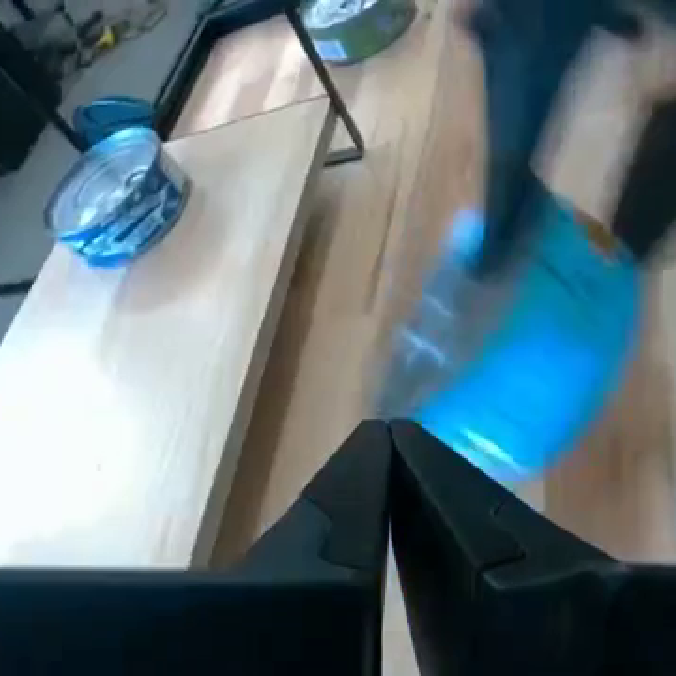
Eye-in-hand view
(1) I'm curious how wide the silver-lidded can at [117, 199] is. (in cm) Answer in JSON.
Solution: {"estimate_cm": 7.7}
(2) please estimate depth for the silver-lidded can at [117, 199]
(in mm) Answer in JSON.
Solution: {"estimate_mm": 337}
